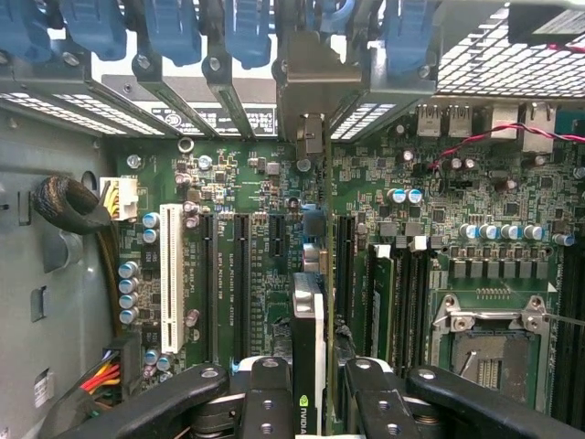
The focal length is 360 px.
> With the surface at (x=282, y=74) as zero, what's the depth of the surface at (x=250, y=279)?
A) 11 cm
B) 6 cm
C) 1 cm
D) 3 cm
A) 11 cm
> How far from the surface at (x=282, y=74) is the surface at (x=250, y=279)?
A) 14 cm
B) 6 cm
C) 4 cm
D) 9 cm
A) 14 cm
> From the camera, how far is the surface at (x=197, y=158)?
A) 31 cm
B) 21 cm
C) 15 cm
B) 21 cm
> Report the depth value at the surface at (x=536, y=360).
A) 11 cm
B) 23 cm
B) 23 cm
> How far from the camera would you say the surface at (x=377, y=225) is?
A) 22 cm
B) 5 cm
C) 45 cm
D) 11 cm
A) 22 cm
> Tell me if the surface at (x=93, y=178) is beyond 10 cm from the camera.
A) Yes
B) No
A) Yes
> At what distance from the camera does the surface at (x=561, y=355) appear?
A) 23 cm
B) 11 cm
A) 23 cm
> distance the surface at (x=197, y=158) and the surface at (x=536, y=360)
A) 25 cm
B) 7 cm
C) 16 cm
D) 10 cm
A) 25 cm
